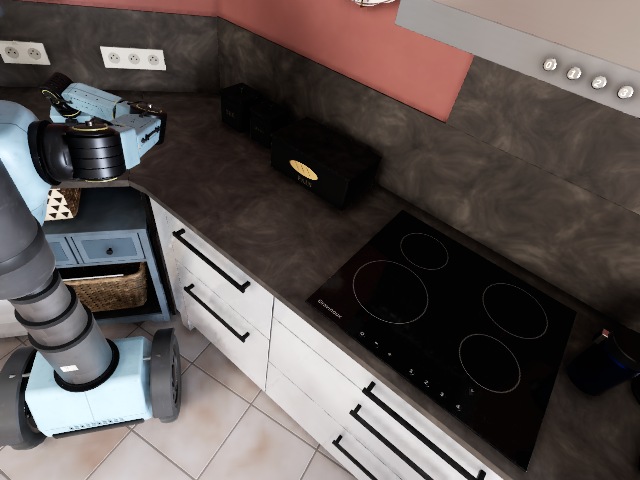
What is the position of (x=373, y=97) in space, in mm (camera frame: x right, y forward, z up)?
(172, 1184, 458)

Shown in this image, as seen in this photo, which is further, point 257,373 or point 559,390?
point 257,373

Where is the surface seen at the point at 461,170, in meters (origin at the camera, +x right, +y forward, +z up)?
(0.431, 1.123, 0.212)

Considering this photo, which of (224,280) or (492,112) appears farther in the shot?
(224,280)

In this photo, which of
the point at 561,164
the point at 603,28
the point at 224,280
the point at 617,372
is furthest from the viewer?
the point at 224,280

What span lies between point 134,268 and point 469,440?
5.324 ft

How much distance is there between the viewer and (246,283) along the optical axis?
3.505ft

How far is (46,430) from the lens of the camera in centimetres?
125.7

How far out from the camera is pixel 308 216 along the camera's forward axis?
1178 millimetres

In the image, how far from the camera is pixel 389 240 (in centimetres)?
114.8

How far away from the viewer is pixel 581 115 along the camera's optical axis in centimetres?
86.7

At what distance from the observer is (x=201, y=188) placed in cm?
119.6

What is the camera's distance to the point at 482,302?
1030mm

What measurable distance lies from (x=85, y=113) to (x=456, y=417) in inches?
52.74

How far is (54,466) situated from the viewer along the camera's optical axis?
1.358m

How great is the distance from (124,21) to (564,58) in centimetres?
150.0

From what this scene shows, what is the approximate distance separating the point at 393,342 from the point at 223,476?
99.5 cm

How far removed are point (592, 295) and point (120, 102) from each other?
1459 millimetres

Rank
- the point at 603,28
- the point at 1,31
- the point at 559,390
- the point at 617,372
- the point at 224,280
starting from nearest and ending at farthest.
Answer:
1. the point at 603,28
2. the point at 617,372
3. the point at 559,390
4. the point at 224,280
5. the point at 1,31

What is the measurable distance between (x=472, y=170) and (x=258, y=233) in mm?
666

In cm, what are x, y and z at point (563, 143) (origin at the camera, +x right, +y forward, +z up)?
(60.8, 91.9, 24.1)

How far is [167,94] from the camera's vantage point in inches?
62.08
